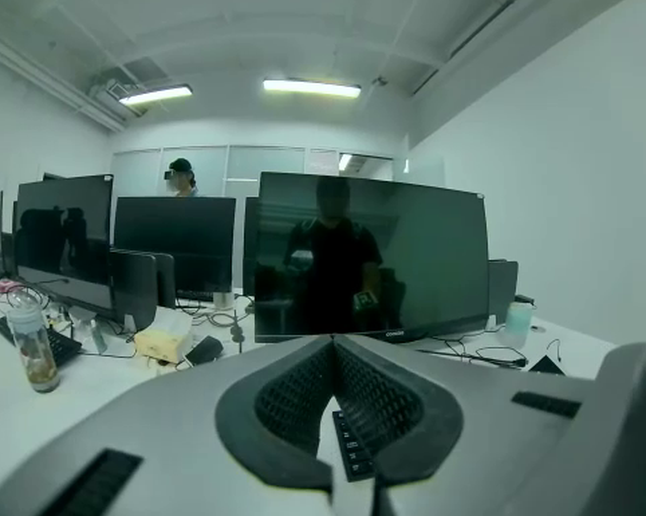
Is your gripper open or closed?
The gripper looks closed or nearly so, with its fingertips close together and nothing clearly held between them.
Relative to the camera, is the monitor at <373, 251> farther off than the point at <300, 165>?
no
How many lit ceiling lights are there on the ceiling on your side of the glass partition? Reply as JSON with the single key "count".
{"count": 2}
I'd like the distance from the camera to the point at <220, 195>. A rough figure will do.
approximately 10 ft
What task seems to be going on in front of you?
No clear task is under way; the gripper is just being held up at an office desk in front of a monitor.
